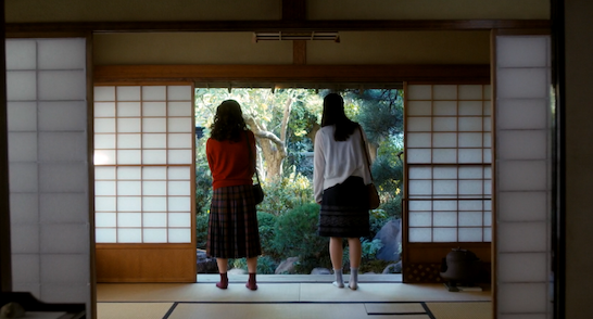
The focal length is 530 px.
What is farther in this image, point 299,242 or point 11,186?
point 299,242

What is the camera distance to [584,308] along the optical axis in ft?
8.73

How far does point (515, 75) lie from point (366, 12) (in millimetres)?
896

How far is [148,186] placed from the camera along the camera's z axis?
15.8ft

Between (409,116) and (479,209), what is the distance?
1.06m

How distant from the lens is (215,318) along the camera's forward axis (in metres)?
3.59

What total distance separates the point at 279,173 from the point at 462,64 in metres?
4.14

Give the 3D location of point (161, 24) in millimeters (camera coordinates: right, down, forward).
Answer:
(-748, -748, 2928)

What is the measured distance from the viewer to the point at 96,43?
4653 millimetres

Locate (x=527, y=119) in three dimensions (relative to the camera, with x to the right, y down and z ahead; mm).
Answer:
(1281, -220, 2937)

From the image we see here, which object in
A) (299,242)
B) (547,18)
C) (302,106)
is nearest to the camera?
(547,18)

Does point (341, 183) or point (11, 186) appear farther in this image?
point (341, 183)

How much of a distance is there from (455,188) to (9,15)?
373 cm

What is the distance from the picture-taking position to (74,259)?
9.89ft

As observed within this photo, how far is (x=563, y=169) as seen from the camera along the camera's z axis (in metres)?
2.64

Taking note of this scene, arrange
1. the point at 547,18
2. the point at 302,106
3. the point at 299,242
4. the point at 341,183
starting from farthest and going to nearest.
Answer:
the point at 302,106, the point at 299,242, the point at 341,183, the point at 547,18

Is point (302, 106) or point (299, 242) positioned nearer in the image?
point (299, 242)

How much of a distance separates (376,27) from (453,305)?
2.16 metres

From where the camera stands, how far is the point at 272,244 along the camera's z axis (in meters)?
7.17

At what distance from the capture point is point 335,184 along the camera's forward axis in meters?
4.23

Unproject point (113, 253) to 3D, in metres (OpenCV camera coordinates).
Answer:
(-1.63, 0.83, 4.72)

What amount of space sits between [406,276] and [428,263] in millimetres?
243

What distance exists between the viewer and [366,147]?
424 centimetres
